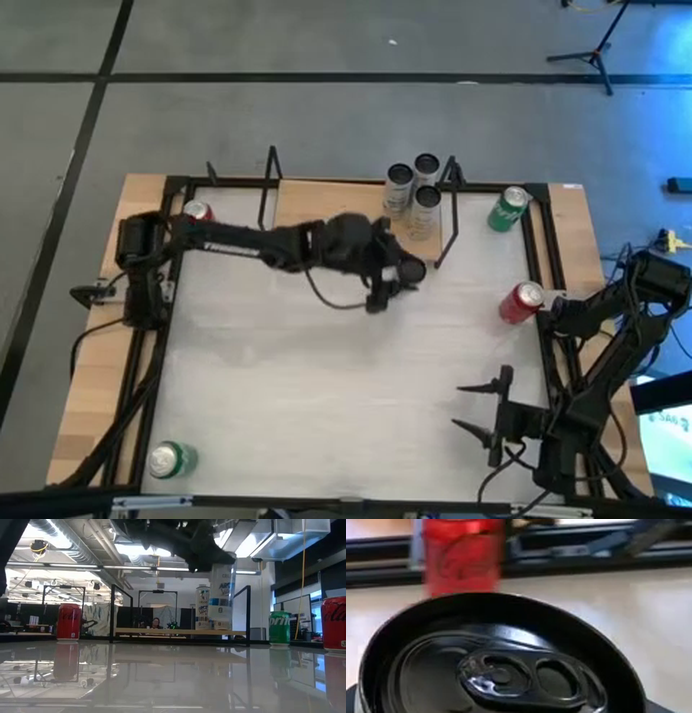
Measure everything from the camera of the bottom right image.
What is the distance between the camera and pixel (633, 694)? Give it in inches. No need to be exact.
roughly 4 inches

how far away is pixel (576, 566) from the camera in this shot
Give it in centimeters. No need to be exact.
roughly 48 centimeters

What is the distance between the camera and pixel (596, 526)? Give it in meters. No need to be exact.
roughly 0.52 meters

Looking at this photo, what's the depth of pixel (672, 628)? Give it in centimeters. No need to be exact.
roughly 43 centimeters

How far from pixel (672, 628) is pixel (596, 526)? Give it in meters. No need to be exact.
roughly 0.16 meters

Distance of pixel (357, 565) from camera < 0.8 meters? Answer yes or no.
yes

